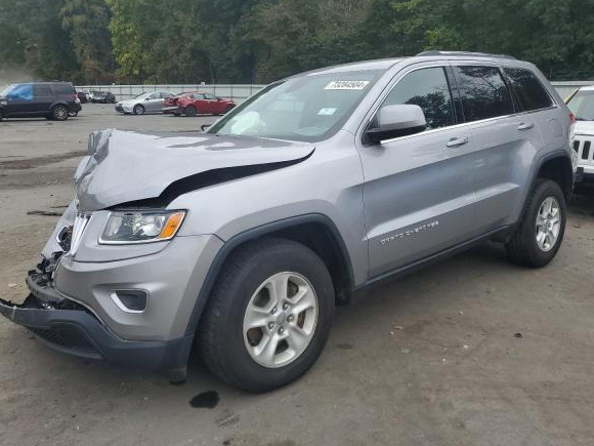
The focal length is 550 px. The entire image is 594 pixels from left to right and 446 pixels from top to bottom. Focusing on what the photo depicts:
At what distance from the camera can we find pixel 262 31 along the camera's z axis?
5055 cm

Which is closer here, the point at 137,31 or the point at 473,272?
the point at 473,272

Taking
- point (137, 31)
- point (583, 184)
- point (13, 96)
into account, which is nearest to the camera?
point (583, 184)

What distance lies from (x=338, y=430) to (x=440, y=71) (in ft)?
8.85

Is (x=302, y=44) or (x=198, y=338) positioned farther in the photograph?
(x=302, y=44)

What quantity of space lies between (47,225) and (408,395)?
510cm

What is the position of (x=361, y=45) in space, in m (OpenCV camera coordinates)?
(5.50, -15.21, 47.00)

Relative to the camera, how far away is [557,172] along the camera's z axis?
205 inches

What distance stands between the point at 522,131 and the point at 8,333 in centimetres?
420

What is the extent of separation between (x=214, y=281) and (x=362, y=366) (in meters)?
1.13

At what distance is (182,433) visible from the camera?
2.71 meters

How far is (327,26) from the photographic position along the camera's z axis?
162 ft

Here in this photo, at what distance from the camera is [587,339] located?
363 centimetres

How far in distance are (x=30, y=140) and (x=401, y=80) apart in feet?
49.8

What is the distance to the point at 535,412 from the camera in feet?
9.21

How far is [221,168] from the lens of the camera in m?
2.80

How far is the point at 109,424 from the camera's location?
9.12 feet

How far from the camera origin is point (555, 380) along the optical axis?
311cm

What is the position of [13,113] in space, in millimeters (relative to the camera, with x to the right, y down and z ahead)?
(-12189, -4722, 23919)

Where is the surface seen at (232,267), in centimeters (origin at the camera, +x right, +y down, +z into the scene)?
(-32, 22, 278)

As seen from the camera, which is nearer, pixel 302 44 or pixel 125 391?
pixel 125 391

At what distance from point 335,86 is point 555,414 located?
2418 millimetres

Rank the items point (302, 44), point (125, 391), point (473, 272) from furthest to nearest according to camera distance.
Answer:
point (302, 44)
point (473, 272)
point (125, 391)
